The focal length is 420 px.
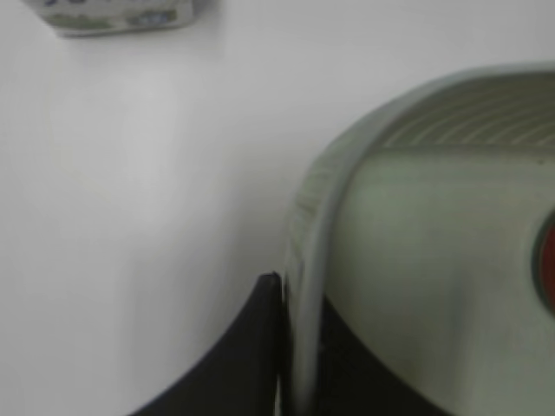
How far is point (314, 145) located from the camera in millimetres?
215

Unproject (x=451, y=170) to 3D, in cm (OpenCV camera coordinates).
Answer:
(6.9, -1.0, 17.3)

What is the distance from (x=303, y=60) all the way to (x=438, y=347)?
0.472 feet

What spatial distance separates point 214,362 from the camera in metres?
0.076

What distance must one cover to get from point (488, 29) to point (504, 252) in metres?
0.120

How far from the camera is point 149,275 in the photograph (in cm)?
20.9

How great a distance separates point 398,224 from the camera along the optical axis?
6.64 inches

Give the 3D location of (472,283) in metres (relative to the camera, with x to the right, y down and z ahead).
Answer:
(0.079, 0.036, 0.175)

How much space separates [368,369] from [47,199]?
0.586 ft

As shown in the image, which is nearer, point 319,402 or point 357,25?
point 319,402

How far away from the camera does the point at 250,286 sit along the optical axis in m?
0.215

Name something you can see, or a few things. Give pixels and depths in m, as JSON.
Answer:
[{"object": "white-and-blue carton", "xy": [113, 16], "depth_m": 0.183}]

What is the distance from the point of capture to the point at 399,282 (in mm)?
169

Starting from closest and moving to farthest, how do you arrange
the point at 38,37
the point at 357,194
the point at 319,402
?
the point at 319,402
the point at 357,194
the point at 38,37

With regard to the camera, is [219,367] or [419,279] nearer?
[219,367]

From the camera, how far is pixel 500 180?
178 millimetres

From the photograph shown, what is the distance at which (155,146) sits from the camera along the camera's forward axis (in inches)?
8.07

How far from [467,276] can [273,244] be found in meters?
0.090
